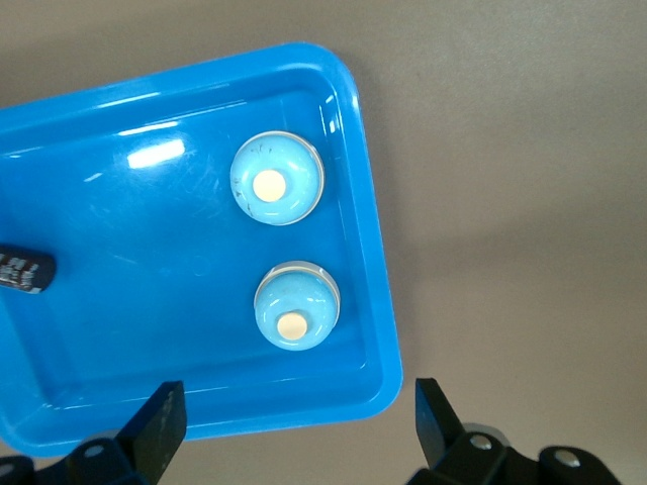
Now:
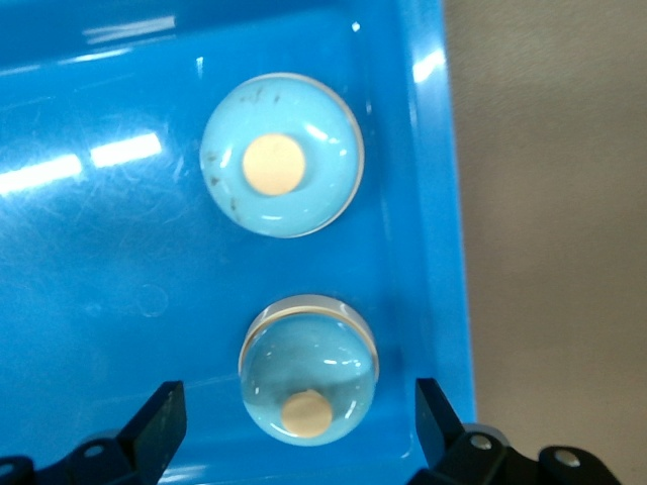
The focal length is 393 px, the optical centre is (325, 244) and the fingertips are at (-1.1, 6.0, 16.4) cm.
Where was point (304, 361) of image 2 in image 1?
[292, 297]
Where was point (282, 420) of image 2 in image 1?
[278, 330]
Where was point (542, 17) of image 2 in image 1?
[429, 90]
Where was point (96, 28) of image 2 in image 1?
[170, 111]
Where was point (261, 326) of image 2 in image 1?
[267, 279]
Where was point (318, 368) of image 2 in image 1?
[300, 300]
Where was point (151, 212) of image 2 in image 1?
[200, 211]
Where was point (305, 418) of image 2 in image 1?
[292, 328]
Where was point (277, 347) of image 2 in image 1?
[276, 289]
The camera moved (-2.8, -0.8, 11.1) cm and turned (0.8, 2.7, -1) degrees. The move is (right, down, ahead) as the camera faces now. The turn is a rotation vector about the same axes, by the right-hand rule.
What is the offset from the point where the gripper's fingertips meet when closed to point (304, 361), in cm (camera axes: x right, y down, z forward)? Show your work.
Same point in image 1: (292, 297)
Lens distortion: small
Without the rotation = (292, 297) rotated by (-0.8, -2.7, 1) degrees = (272, 302)
Shift in y = 302 - 361 = -59 px
Pixels from centre = 302 - 244 = 58 px
Depth = (focal length * move down - pixels from centre * move ahead) / shift = (393 * (-0.8) - 58 * 11.1) / (-59) = (-314.4 - 643.8) / (-59) = -958.2 / (-59) = 16.2 cm
Right of the camera = (x - centre x) * depth / focal length = (304 - 325) * 16.2 / 393 = -0.9 cm
Down from the camera = (y - centre y) * depth / focal length = (361 - 244) * 16.2 / 393 = 4.8 cm
Offset = (right, down, depth) - fingertips = (-0.9, 4.8, 16.2) - (-1.1, 6.0, 16.4) = (0.2, -1.2, -0.2) cm
Between the fingers? maybe
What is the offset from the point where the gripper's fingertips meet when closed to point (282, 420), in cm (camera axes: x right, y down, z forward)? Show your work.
Same point in image 1: (278, 330)
Lens distortion: small
Without the rotation = (278, 330) rotated by (-0.8, -2.7, 1) degrees = (257, 335)
Shift in y = 335 - 420 = -85 px
Pixels from centre = 335 - 244 = 91 px
Depth = (focal length * move down - pixels from centre * move ahead) / shift = (393 * (-0.8) - 91 * 11.1) / (-85) = (-314.4 - 1010.1) / (-85) = -1324.5 / (-85) = 15.6 cm
Right of the camera = (x - centre x) * depth / focal length = (282 - 325) * 15.6 / 393 = -1.7 cm
Down from the camera = (y - centre y) * depth / focal length = (420 - 244) * 15.6 / 393 = 7.0 cm
Offset = (right, down, depth) - fingertips = (-1.7, 7.0, 15.6) - (-1.1, 6.0, 16.4) = (-0.6, 1.0, -0.8) cm
Between the fingers? yes
